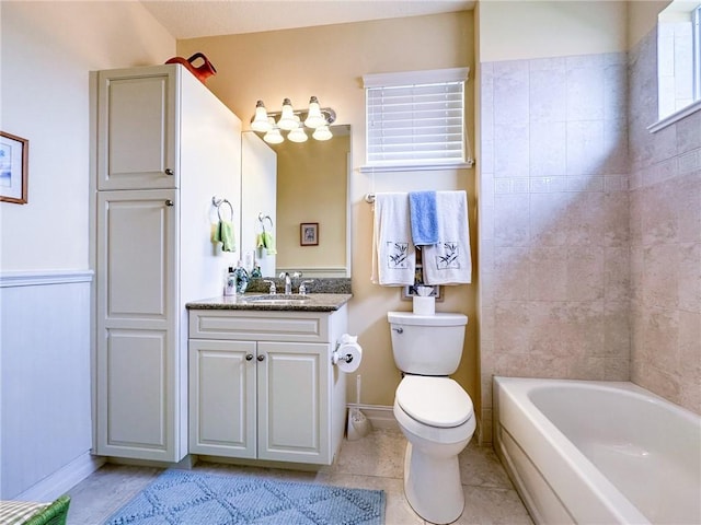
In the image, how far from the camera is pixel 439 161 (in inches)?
79.9

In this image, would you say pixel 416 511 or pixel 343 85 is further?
pixel 343 85

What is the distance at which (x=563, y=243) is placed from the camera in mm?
1794

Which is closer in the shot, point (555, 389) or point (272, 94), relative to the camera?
point (555, 389)

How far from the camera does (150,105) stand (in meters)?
1.57

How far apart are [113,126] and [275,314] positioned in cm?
122

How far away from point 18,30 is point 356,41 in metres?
1.67

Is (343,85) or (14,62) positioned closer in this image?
(14,62)

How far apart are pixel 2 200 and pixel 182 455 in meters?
1.32

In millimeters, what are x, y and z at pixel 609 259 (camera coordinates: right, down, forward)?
(1403, -15, 1759)

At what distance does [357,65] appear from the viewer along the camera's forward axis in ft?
6.93

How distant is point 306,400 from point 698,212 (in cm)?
185

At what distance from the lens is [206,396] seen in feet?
5.29

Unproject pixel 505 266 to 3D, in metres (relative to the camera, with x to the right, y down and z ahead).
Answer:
(0.88, 0.02, 1.84)

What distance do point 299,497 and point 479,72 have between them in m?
2.41

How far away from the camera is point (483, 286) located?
187cm

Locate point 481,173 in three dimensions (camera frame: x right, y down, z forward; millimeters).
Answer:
(751, -512, 1863)

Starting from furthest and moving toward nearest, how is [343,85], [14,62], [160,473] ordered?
[343,85] > [160,473] > [14,62]

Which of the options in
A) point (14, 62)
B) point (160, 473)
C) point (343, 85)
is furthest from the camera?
point (343, 85)

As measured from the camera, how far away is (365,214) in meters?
2.11

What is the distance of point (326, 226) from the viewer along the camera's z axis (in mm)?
2131

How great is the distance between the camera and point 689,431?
1283 mm

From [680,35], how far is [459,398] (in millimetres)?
1980
